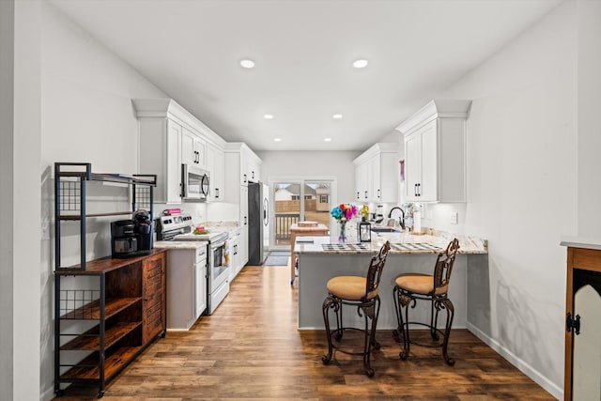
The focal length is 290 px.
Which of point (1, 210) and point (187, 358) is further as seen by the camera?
point (187, 358)

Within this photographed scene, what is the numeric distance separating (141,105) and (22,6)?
198cm

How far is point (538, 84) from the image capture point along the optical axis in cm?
220

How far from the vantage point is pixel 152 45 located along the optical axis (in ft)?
8.46

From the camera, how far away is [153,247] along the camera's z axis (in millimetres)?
3090

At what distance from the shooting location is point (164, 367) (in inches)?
95.8

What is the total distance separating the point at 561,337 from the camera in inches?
80.0

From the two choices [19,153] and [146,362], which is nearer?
[19,153]

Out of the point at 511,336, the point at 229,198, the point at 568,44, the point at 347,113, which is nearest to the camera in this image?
the point at 568,44

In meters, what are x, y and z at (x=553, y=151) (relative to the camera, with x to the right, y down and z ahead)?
(1.79, -0.35, 2.07)

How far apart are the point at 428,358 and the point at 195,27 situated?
3.39 metres

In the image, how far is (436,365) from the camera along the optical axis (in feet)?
8.06

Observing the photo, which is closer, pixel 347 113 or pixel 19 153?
pixel 19 153

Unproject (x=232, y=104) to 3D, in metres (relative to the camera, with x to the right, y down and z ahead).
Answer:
(-0.96, -1.35, 4.11)

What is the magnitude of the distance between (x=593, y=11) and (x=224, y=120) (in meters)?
4.40

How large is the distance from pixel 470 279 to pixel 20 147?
365 cm

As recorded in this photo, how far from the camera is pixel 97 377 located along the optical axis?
2088 millimetres

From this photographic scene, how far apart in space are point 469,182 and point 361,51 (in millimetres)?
1733

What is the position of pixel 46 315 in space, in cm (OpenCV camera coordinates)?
(-175, 79, 201)

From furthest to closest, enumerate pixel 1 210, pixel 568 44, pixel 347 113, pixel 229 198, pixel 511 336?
pixel 229 198, pixel 347 113, pixel 511 336, pixel 568 44, pixel 1 210

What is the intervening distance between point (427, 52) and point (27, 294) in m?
3.23

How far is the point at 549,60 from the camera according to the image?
6.93 feet

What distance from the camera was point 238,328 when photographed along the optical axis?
3189 mm
